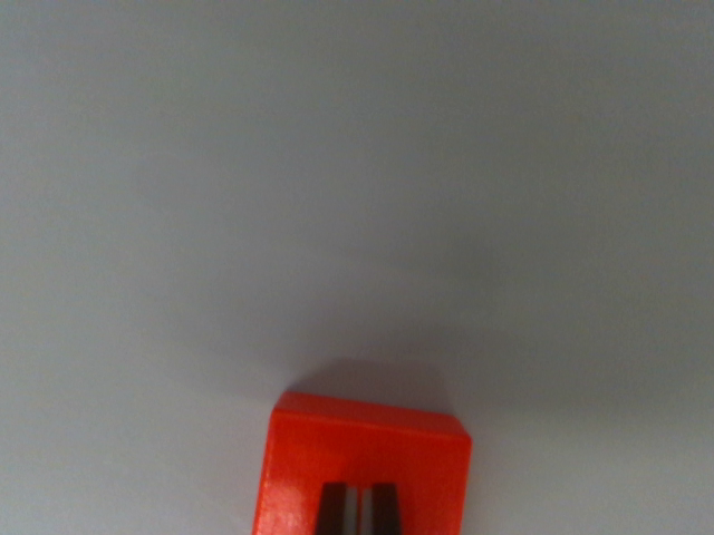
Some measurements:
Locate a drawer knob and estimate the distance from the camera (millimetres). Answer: I'd need a view that shows the drawer knob, and this one doesn't.
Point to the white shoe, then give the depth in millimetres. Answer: I can't answer that: there isn't a white shoe in the photo.
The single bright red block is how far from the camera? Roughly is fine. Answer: The distance from the camera to the single bright red block is 146 millimetres.
